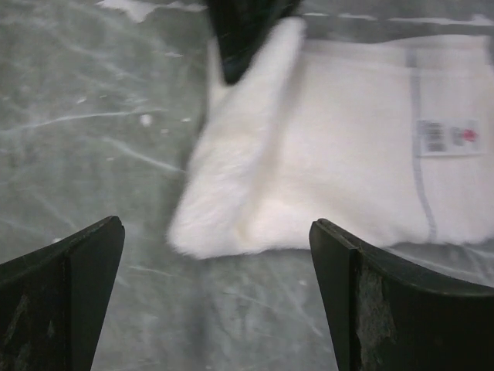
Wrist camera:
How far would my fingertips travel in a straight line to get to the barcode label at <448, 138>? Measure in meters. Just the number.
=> 0.216
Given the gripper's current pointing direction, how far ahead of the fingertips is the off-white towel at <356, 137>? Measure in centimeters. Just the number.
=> 10.7
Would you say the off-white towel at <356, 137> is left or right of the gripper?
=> right
